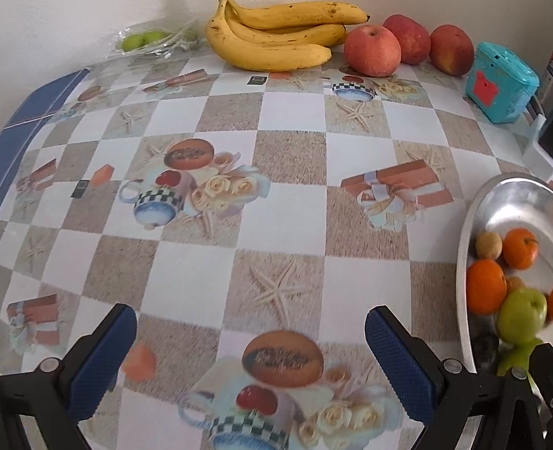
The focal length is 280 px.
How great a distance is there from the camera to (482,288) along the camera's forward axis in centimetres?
14.7

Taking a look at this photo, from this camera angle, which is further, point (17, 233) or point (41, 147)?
point (41, 147)

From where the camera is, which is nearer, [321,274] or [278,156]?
[321,274]

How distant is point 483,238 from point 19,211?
51.4 cm

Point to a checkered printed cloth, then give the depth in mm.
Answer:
(288,151), 246 mm

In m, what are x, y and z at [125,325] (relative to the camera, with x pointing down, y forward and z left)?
(0.039, 0.088, 0.056)

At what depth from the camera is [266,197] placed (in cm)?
22.6

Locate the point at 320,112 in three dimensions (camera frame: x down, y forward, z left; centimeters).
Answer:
(-11.5, 26.6, -4.7)

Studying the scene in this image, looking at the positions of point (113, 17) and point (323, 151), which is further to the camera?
point (113, 17)

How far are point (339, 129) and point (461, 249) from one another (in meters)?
0.160

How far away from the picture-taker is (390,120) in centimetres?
25.8

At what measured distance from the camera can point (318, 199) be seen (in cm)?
22.2

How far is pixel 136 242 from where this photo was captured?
216 millimetres

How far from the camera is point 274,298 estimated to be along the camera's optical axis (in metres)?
0.188

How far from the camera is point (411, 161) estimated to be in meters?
0.234

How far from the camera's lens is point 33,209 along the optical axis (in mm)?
246

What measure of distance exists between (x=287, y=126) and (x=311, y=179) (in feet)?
0.222

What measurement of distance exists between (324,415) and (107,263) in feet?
0.688
